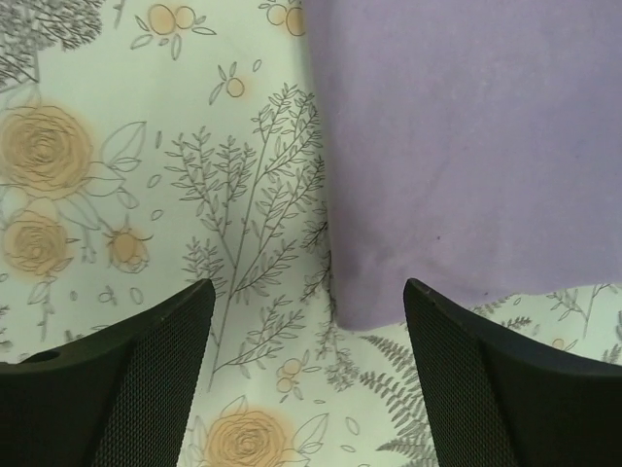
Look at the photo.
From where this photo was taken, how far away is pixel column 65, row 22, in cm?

around 16.1 centimeters

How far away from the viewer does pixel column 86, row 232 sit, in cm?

around 17.2 centimeters

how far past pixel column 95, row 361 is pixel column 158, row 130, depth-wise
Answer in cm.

around 10.1 centimeters

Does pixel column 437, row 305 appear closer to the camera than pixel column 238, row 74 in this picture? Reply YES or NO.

YES

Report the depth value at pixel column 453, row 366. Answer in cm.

around 9.8 centimeters

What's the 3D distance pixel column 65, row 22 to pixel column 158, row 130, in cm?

around 5.7 centimeters

